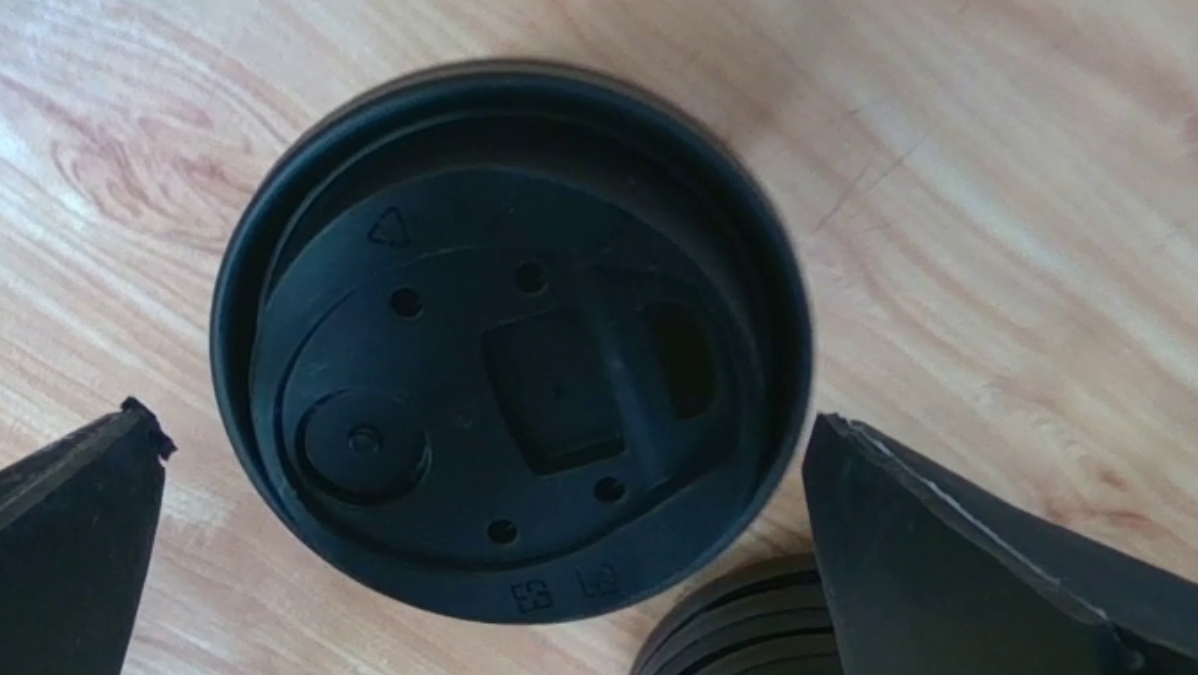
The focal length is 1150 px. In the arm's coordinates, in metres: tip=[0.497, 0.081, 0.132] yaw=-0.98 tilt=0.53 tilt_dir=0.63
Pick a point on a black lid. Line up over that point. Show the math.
Black lid: pixel (513, 338)
Going straight down, the gripper lands at: (482, 404)
Offset right in the image ≈ 0.004 m
Offset up in the image ≈ 0.010 m
Image right, in the arm's axes = (cos(yaw), sin(yaw)) = (cos(-0.98), sin(-0.98)) = (0.557, -0.830)
Image up, in the arm's axes = (-sin(yaw), cos(yaw)) = (0.830, 0.557)
Move = offset right × image right + offset up × image up = 0.004 × (0.557, -0.830) + 0.010 × (0.830, 0.557) = (0.011, 0.002) m
Target = tip + move = (0.497, 0.081) + (0.011, 0.002) = (0.508, 0.083) m
Length of the move = √(0.011² + 0.002²) = 0.011 m
Lined up already (within 0.02 m)? 0.011 < 0.02, so yes
